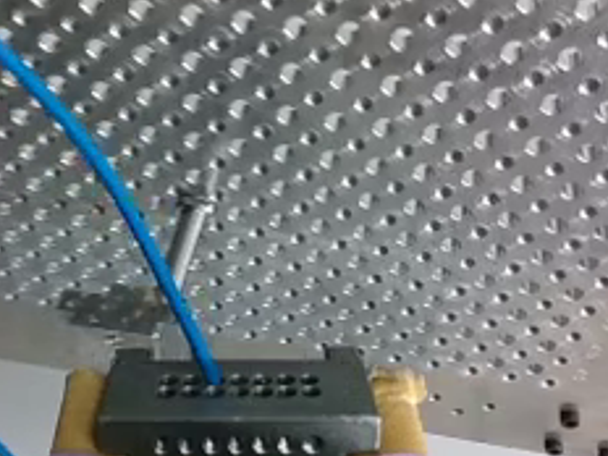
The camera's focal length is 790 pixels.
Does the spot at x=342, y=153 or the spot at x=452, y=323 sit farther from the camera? The spot at x=452, y=323.
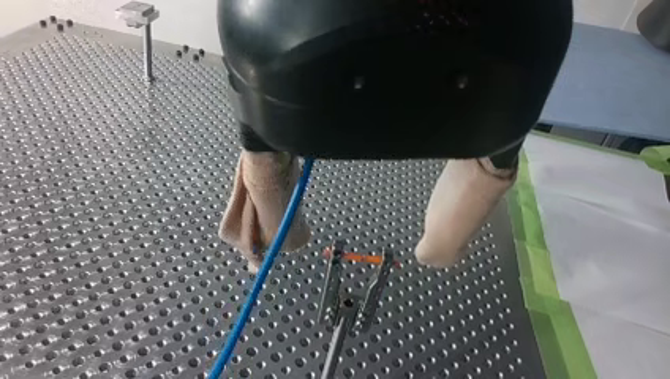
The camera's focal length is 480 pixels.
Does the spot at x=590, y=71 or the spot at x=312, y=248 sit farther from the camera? The spot at x=590, y=71.
